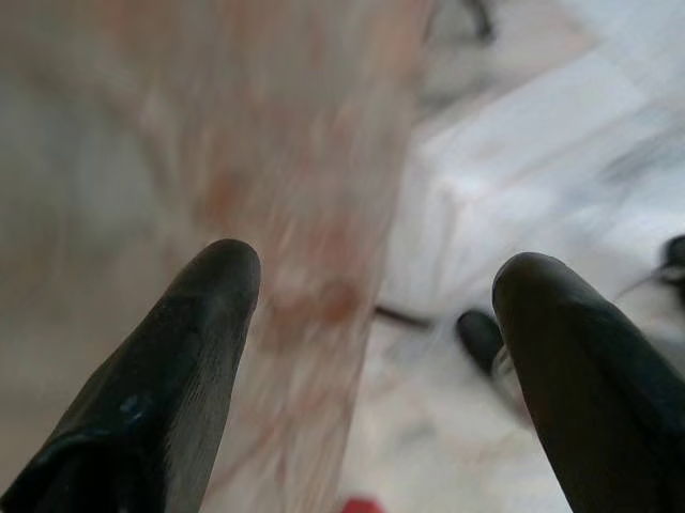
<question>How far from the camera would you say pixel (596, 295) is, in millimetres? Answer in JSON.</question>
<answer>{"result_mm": 77}</answer>
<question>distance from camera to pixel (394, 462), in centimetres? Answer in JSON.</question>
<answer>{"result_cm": 66.5}</answer>
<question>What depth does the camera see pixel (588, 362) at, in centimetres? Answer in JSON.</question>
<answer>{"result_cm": 6.5}</answer>
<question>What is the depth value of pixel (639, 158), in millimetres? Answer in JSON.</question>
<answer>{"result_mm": 649}</answer>
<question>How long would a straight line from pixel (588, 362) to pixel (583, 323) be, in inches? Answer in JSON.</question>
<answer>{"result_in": 0.3}</answer>
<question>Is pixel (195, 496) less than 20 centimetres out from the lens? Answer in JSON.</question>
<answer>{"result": true}</answer>
